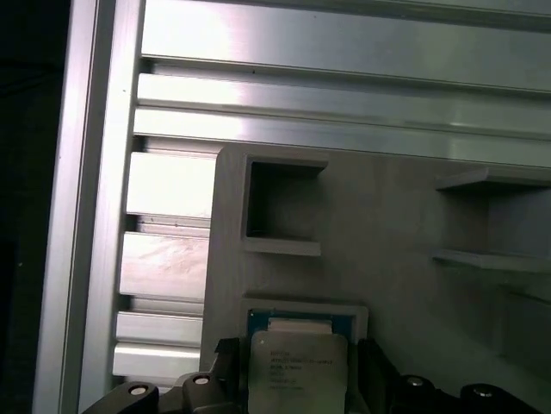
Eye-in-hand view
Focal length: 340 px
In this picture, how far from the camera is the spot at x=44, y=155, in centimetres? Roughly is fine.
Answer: 99
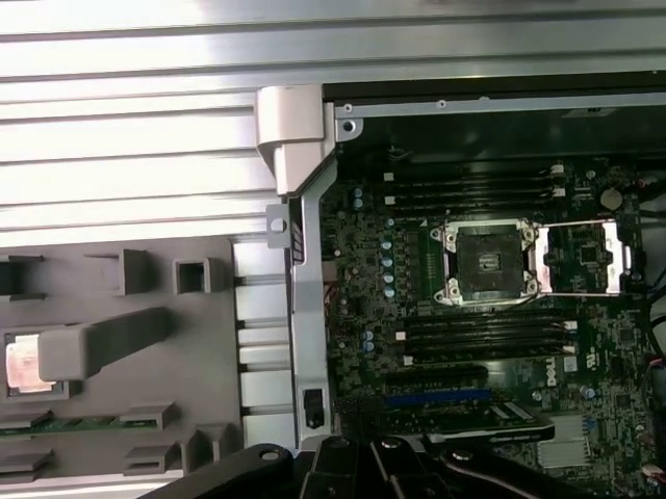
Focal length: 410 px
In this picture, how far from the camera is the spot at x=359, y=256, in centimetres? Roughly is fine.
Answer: 36
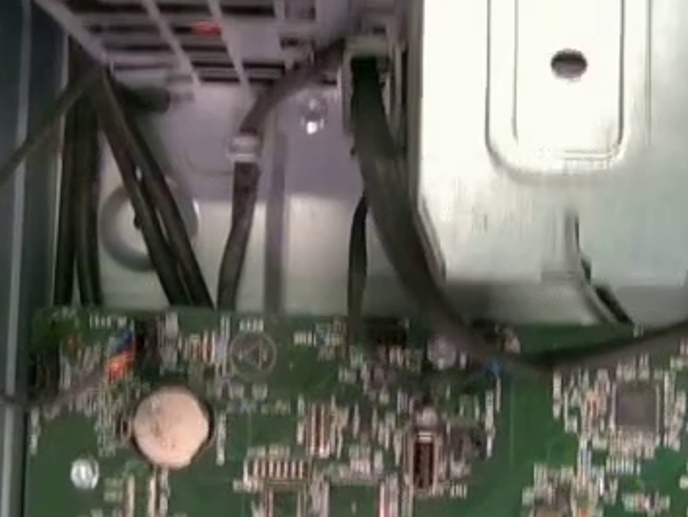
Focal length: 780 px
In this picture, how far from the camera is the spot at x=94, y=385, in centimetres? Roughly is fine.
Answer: 21
